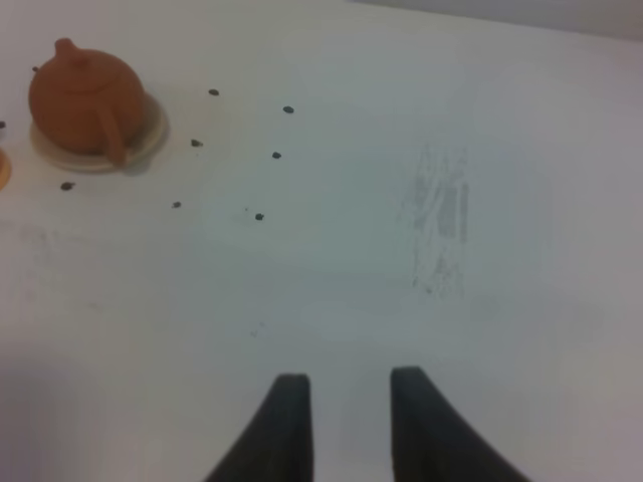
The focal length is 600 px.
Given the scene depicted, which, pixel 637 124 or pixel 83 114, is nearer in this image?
pixel 83 114

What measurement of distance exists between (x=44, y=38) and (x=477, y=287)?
0.487 m

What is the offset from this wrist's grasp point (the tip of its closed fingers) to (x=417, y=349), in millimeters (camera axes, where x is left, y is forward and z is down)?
(-61, 288, 40)

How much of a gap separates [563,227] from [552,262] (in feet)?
0.132

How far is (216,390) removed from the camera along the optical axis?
0.383 metres

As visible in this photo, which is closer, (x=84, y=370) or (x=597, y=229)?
(x=84, y=370)

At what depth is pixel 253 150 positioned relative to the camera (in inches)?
20.57

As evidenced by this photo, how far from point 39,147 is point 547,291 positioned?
0.415 metres

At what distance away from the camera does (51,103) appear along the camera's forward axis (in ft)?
1.523

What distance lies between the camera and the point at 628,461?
0.096 meters

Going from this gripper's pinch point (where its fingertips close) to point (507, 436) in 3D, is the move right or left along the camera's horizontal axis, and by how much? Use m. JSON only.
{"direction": "right", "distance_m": 0.110}

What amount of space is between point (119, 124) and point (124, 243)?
0.099 metres

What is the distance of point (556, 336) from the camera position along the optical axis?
419 millimetres

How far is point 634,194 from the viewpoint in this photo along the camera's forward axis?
0.512 meters

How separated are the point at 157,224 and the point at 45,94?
129 mm

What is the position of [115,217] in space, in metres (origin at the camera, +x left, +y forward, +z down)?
(0.157, 0.466, -0.021)

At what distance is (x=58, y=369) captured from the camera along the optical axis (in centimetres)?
38.8

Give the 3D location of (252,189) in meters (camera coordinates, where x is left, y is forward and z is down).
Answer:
(0.055, 0.494, -0.046)

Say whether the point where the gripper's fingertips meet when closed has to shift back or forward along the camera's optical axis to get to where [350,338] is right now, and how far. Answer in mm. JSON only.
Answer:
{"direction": "forward", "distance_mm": 290}

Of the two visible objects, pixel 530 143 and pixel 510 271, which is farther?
pixel 530 143

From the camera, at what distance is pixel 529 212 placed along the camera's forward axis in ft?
1.618

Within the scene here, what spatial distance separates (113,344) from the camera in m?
0.400

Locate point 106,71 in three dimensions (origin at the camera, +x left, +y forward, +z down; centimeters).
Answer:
(16.6, 47.6, -13.5)

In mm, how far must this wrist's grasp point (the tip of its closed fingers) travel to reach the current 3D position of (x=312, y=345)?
288

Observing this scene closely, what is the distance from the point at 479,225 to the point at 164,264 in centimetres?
24.5
